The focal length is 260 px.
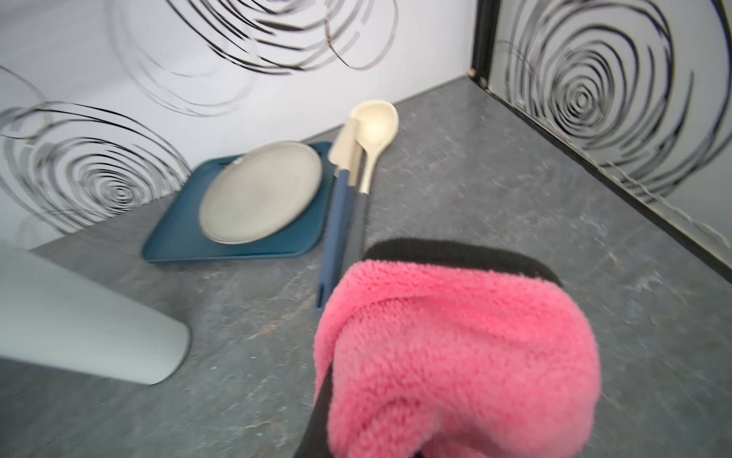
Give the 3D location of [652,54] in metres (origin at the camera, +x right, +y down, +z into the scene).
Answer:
(0.304, -0.167, 0.263)

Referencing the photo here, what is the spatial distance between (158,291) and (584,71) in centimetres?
64.8

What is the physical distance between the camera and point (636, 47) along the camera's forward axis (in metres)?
0.275

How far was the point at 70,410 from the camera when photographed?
0.293m

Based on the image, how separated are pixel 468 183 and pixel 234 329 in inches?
13.38

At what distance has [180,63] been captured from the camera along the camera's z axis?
41.0 cm

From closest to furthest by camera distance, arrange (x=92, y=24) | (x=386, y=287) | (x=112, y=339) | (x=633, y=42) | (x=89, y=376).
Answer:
(x=386, y=287) < (x=112, y=339) < (x=633, y=42) < (x=89, y=376) < (x=92, y=24)

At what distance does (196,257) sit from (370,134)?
316mm

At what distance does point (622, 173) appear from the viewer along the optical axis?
33.1 centimetres

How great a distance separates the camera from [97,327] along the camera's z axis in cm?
21.7

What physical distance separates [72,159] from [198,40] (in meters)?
0.327

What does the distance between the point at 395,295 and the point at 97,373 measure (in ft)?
1.072

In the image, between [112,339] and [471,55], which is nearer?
[112,339]

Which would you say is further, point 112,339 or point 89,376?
point 89,376

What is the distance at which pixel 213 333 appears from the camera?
0.305m

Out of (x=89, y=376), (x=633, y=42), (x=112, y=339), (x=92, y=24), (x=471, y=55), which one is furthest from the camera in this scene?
(x=471, y=55)

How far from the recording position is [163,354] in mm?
274

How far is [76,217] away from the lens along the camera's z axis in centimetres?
53.8

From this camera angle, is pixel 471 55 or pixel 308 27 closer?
pixel 308 27

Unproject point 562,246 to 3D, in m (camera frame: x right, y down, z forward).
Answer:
(0.211, 0.018, 0.264)

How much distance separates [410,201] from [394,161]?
0.271 feet

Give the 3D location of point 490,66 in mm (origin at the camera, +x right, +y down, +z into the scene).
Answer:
(259, -294, 498)

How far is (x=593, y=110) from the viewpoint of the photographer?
0.340m
